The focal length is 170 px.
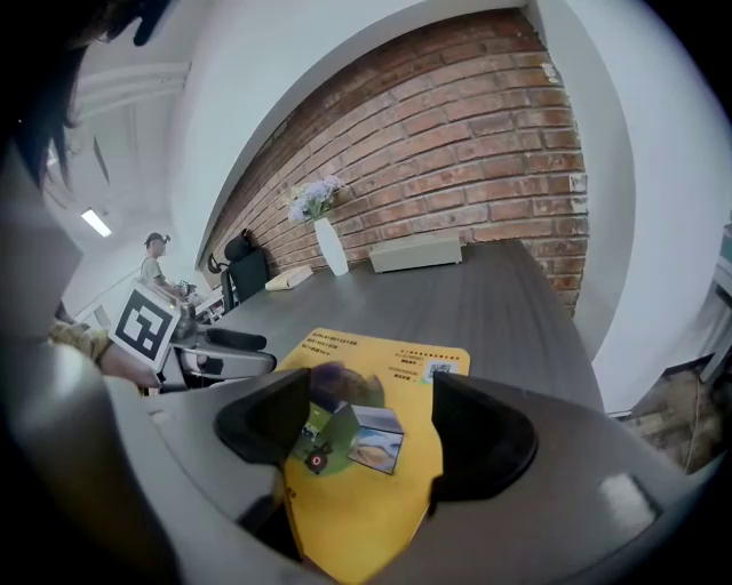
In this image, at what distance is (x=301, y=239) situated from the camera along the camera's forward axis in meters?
0.828

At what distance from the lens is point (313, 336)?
326 mm

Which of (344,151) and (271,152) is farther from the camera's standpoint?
(271,152)

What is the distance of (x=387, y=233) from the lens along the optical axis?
597mm

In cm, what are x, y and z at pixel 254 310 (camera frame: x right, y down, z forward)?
(-48.9, 8.6, 64.1)

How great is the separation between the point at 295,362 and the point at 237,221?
1365 mm

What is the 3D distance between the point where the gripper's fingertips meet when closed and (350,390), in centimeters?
11.3

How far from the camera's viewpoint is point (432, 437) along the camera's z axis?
11.8cm

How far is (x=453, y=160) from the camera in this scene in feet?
1.250

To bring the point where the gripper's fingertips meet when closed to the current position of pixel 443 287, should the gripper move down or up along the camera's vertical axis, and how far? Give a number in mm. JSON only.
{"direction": "up", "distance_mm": 58}

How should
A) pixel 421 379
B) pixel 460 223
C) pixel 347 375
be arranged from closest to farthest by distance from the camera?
pixel 421 379, pixel 347 375, pixel 460 223

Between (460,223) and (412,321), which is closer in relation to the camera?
(412,321)

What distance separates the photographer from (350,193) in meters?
0.580

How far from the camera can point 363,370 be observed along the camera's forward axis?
21.5cm

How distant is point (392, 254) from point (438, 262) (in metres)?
0.120

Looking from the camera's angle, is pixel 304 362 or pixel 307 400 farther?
pixel 304 362

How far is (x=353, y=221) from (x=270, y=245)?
2.245 ft

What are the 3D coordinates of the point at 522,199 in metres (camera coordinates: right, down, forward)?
(0.401, -0.241, 0.342)

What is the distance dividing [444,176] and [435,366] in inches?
19.20

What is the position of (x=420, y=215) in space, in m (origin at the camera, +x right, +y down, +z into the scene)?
(0.154, -0.235, 0.510)

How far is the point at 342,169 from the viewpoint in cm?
54.1

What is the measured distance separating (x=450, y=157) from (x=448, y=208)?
14.6 centimetres

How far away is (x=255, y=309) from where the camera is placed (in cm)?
65.1

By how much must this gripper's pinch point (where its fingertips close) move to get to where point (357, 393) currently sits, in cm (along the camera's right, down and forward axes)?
(-1.0, 7.0, 7.9)

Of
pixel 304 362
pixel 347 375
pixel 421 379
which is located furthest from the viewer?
pixel 304 362

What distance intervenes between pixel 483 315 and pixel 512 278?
0.407 ft

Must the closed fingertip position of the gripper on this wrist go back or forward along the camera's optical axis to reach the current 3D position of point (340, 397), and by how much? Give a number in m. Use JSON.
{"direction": "forward", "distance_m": 0.081}
